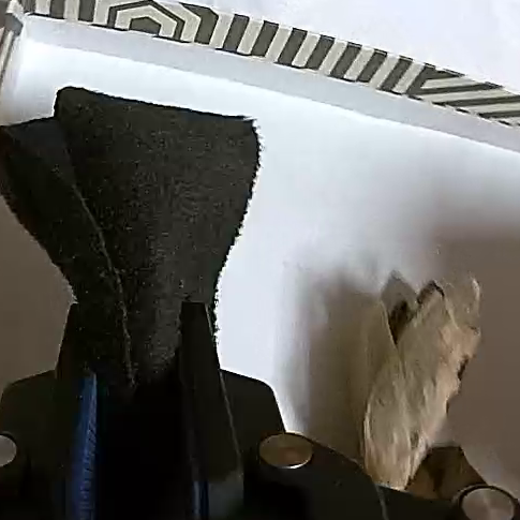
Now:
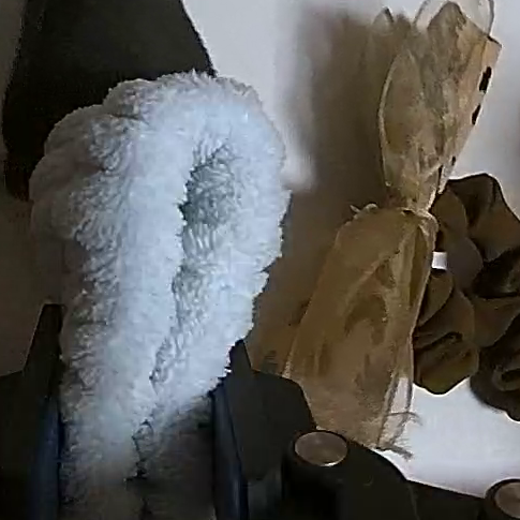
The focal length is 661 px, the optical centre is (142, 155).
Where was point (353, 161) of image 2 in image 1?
[339, 424]
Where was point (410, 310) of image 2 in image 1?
out of view
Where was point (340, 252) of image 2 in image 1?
out of view
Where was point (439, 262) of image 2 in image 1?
hidden
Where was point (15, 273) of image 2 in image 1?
out of view
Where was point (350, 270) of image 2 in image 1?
out of view
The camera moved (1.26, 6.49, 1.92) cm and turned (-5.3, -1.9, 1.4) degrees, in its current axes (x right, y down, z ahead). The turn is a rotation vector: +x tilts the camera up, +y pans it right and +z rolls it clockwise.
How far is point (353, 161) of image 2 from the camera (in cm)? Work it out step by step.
Match in image 1: (339, 424)
Lens distortion: too large to triangulate
Depth by eye ≈ 17.9 cm
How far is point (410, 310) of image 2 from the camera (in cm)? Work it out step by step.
Match in image 1: out of view, so can't triangulate
Depth by eye ≈ 13.1 cm
